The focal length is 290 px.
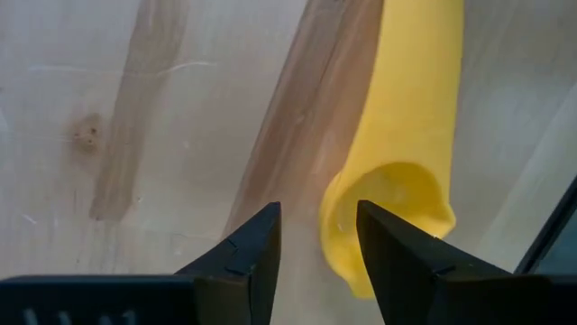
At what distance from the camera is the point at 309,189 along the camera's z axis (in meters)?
0.127

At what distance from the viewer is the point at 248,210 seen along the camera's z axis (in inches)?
4.78

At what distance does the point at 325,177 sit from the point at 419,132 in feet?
0.138

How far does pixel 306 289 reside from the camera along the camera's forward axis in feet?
0.480

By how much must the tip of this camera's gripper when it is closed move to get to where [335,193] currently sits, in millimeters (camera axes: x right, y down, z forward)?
(8, -8, 7)

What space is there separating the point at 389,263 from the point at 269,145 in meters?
0.062

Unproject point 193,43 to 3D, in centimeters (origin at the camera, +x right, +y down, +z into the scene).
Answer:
(-3.2, -4.0, 9.5)

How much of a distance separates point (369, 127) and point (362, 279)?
0.062 meters

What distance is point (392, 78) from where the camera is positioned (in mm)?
112

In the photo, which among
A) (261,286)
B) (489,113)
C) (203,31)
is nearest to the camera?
(261,286)

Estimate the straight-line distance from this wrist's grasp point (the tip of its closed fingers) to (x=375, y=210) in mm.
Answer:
25

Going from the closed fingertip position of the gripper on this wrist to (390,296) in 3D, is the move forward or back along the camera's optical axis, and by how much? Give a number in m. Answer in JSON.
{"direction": "back", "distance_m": 0.034}

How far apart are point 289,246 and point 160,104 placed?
0.081m

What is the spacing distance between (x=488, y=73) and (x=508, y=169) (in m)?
0.057

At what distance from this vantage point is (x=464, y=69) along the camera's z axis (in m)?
0.127

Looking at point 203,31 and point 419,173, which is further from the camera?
point 419,173

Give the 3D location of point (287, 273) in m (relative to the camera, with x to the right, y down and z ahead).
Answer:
(-0.002, 0.051, 0.139)

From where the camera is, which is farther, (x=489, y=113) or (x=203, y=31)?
(x=489, y=113)

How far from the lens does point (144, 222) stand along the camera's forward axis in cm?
11.0

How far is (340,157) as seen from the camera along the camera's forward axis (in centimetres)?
12.5

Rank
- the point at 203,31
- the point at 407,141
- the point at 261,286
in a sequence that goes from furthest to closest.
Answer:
the point at 407,141
the point at 203,31
the point at 261,286

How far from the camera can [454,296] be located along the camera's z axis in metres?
0.050

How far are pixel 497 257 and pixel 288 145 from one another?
0.158m

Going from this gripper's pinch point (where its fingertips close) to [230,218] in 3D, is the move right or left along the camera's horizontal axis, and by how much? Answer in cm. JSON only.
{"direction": "left", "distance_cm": 3.5}

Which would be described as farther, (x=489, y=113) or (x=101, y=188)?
(x=489, y=113)

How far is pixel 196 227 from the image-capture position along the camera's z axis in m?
0.117

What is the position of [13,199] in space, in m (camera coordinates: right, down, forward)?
(-0.091, 0.011, 0.095)
